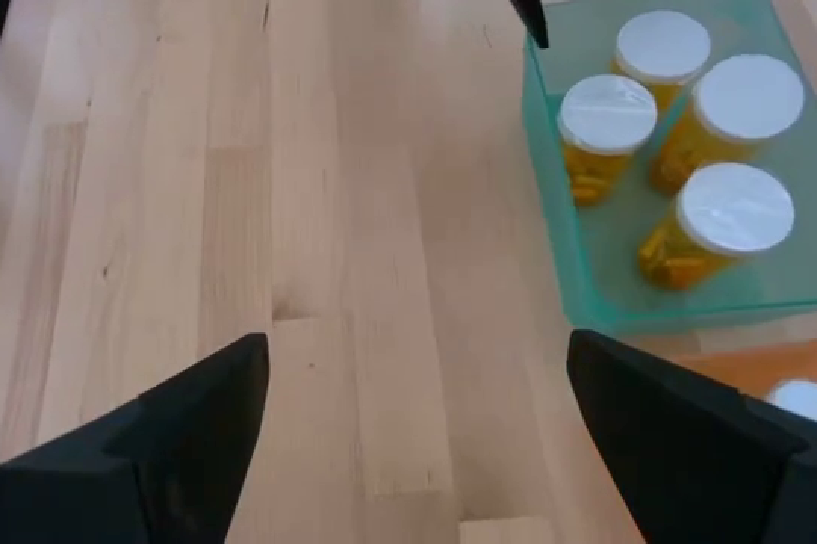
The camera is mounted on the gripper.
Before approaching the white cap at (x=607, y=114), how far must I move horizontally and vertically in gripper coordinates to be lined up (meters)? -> 0.106 to the right, 0.045 up
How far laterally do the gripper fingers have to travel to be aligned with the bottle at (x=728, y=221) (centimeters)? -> 14.8 to the right
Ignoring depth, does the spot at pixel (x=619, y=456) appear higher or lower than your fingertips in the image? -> lower
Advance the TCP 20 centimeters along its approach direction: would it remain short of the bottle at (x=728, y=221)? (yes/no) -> no
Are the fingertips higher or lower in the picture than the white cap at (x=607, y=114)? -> lower
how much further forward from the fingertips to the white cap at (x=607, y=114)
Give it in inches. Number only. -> 6.2
